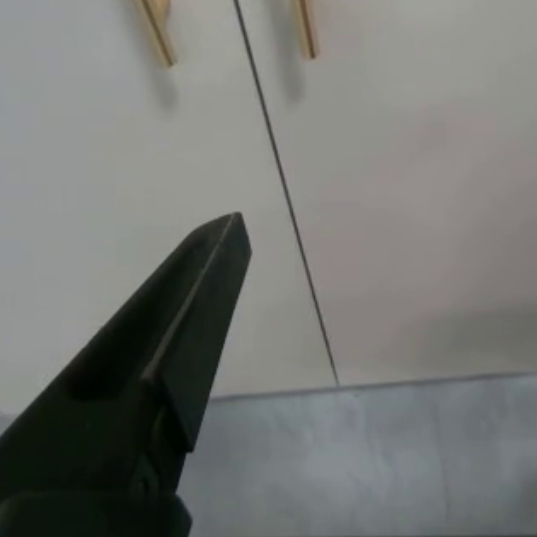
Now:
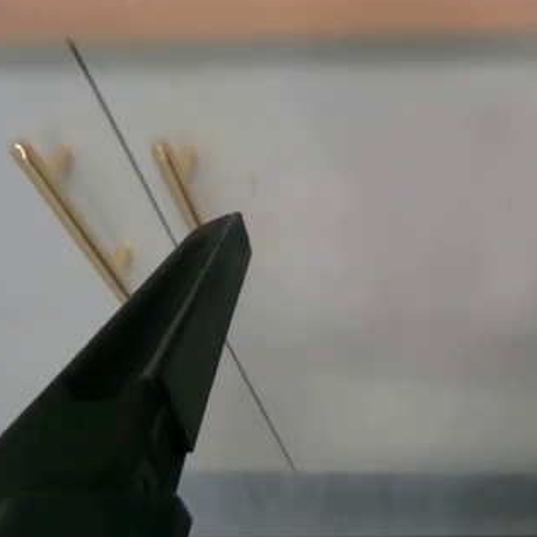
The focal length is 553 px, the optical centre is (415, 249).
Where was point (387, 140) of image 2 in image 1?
out of view
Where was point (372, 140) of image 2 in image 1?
out of view
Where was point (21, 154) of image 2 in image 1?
out of view
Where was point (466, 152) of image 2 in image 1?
out of view
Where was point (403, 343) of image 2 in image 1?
[515, 140]
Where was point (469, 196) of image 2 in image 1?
out of view
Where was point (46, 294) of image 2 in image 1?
[41, 58]
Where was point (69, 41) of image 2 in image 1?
out of view
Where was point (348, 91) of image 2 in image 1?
out of view
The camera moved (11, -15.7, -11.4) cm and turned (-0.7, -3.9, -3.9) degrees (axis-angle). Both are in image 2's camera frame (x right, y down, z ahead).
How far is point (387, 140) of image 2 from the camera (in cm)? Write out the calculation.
In image 1: out of view, so can't triangulate
Estimated depth ≈ 29.6 cm
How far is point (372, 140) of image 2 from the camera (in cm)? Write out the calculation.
In image 1: out of view, so can't triangulate
Estimated depth ≈ 29.6 cm
